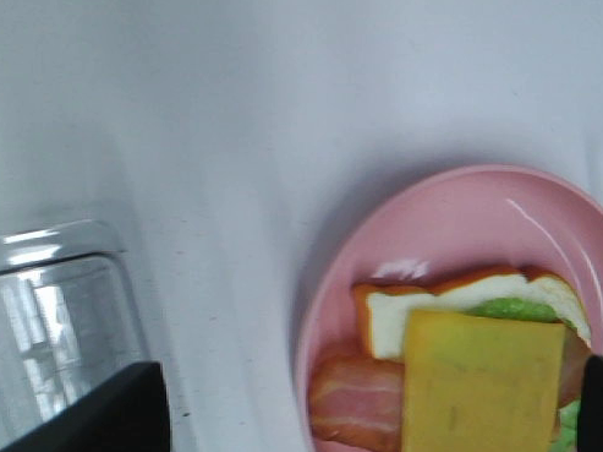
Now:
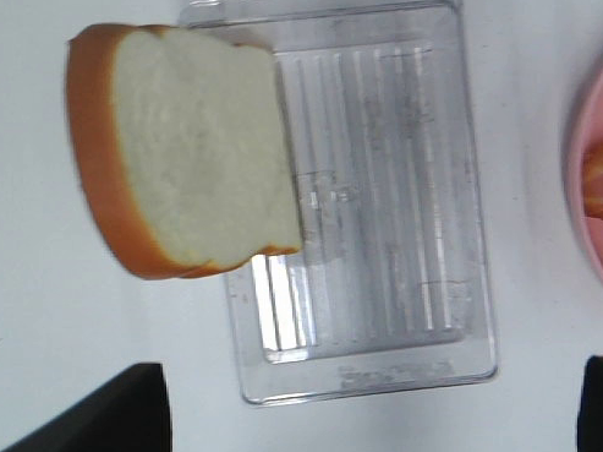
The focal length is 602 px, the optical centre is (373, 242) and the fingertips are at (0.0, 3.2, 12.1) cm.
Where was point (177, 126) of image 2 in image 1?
out of view
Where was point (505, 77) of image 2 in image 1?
[211, 286]
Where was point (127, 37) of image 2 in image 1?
out of view
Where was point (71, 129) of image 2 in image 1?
out of view
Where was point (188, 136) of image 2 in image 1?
out of view
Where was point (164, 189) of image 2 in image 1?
out of view
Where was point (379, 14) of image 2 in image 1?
out of view
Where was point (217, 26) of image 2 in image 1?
out of view
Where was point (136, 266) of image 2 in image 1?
out of view
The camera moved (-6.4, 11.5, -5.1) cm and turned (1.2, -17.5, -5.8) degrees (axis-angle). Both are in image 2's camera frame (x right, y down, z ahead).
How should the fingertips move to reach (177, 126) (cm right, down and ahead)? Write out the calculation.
In image 1: out of view, so can't triangulate
Depth by eye ≈ 22.9 cm
Right of the camera = (x - centre x) · depth / focal length = (177 - 373) · 22.9 / 602 = -7.5 cm
Down from the camera = (y - centre y) · depth / focal length = (126 - 242) · 22.9 / 602 = -4.4 cm
From the fingertips = (right, down, depth) - fingertips = (-7.5, -4.4, 22.9) - (0.0, 3.2, 12.1) = (-7.5, -7.6, 10.8) cm
Would the fingertips close on that exact spot? no
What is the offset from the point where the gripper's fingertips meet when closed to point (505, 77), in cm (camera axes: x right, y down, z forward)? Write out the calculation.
In image 1: (211, 286)
Lens distortion: small
Without the rotation = (211, 286) rotated by (-1.2, 17.5, 5.8) degrees = (394, 290)
Parallax in y = 290 - 77 = 213 px
Pixels from centre = 290 - 242 = 48 px
Depth = (focal length · move down - pixels from centre · move ahead) / parallax = (602 · 11.5 - 48 · (-5.1)) / 213 = (6923 - (-244.8)) / 213 = 7167.8 / 213 = 33.7 cm
Right of the camera = (x - centre x) · depth / focal length = (505 - 373) · 33.7 / 602 = 7.4 cm
Down from the camera = (y - centre y) · depth / focal length = (77 - 242) · 33.7 / 602 = -9.2 cm
From the fingertips = (right, down, depth) - fingertips = (7.4, -9.2, 33.7) - (0.0, 3.2, 12.1) = (7.4, -12.4, 21.6) cm
Would the fingertips close on that exact spot? no
